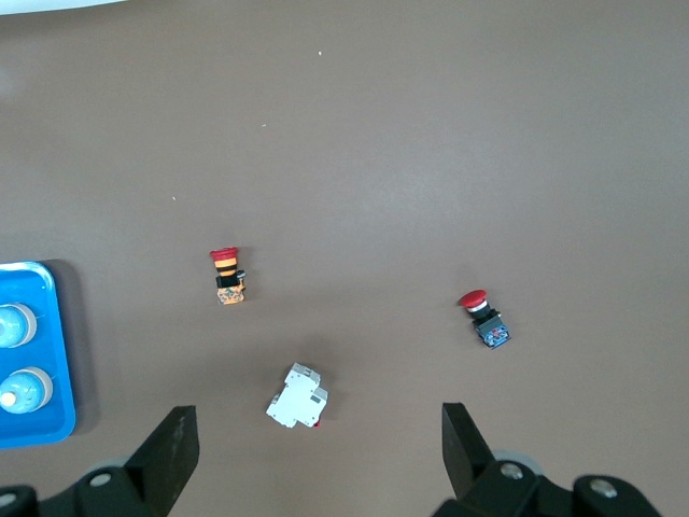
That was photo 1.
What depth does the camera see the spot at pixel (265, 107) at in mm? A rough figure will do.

roughly 591 millimeters

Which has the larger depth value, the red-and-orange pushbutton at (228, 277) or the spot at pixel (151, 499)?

the red-and-orange pushbutton at (228, 277)

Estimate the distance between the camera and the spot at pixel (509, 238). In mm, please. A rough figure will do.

roughly 596 millimeters

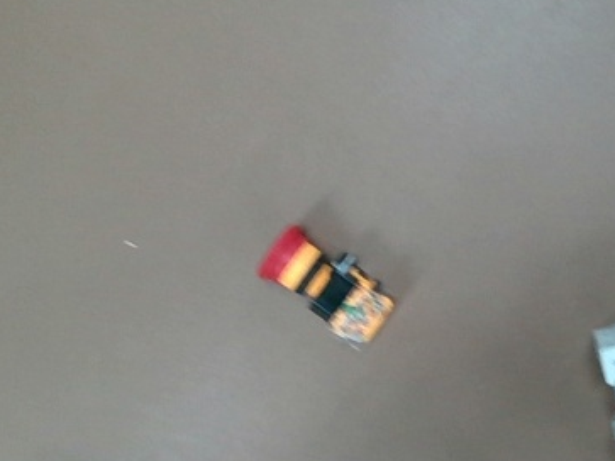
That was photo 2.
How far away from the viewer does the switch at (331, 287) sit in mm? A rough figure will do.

roughly 380 millimeters

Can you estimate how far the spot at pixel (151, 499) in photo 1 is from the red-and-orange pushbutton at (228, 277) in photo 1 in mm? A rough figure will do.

roughly 480 millimeters

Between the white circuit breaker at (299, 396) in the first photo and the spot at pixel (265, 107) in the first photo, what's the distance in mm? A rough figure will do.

roughly 412 millimeters

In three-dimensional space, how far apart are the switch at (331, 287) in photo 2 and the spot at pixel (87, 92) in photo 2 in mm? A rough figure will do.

roughly 201 millimeters

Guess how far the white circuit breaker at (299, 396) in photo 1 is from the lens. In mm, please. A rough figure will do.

roughly 581 millimeters

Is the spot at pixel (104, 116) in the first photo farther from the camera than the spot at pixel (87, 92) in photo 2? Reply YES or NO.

YES

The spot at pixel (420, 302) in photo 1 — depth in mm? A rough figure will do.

roughly 605 millimeters

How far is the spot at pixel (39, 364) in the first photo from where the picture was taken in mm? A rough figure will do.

roughly 619 millimeters

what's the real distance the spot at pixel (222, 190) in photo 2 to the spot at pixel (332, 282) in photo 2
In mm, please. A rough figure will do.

roughly 95 millimeters

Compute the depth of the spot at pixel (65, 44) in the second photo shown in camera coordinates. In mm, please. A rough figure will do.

roughly 436 millimeters

